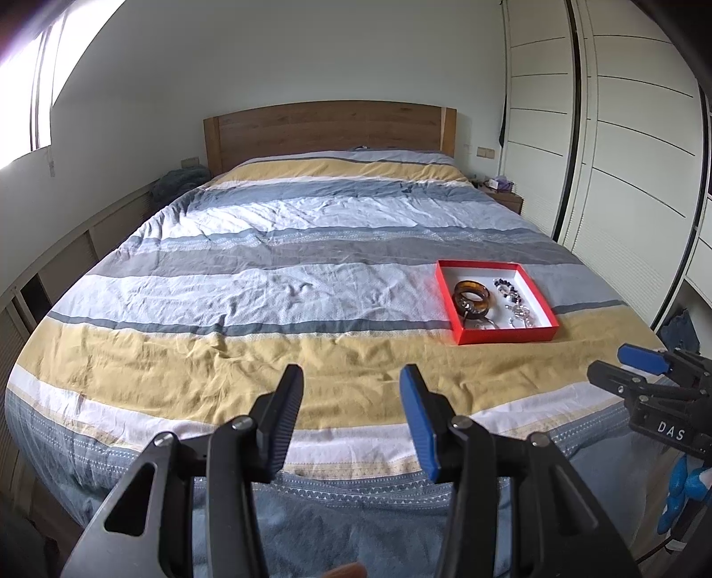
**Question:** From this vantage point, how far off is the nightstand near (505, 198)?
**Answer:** Close to 167.6 cm.

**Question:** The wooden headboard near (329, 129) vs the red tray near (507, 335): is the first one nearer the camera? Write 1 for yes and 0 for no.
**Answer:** 0

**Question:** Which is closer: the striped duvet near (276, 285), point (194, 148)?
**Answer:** The striped duvet near (276, 285) is closer to the camera.

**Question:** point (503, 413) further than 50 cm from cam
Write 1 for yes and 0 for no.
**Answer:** 0

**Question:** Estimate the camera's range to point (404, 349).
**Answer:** 39.9 cm or so.

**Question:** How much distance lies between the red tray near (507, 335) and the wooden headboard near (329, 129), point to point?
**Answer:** About 179.9 cm.

